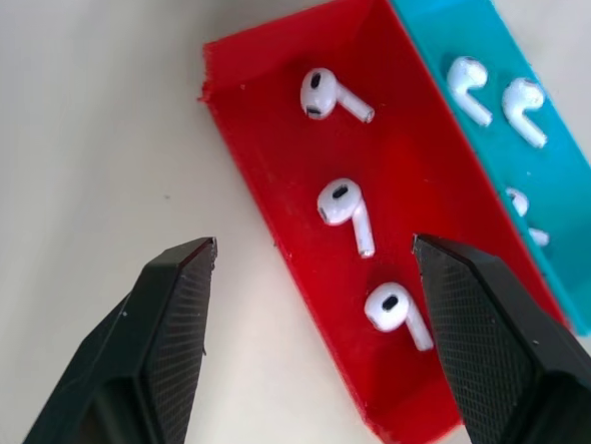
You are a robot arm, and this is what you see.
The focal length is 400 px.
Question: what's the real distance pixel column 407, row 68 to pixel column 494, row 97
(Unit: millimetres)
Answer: 61 millimetres

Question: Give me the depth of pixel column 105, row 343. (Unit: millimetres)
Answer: 64 millimetres

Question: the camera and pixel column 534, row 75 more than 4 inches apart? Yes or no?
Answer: yes

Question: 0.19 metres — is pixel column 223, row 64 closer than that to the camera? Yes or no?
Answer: yes

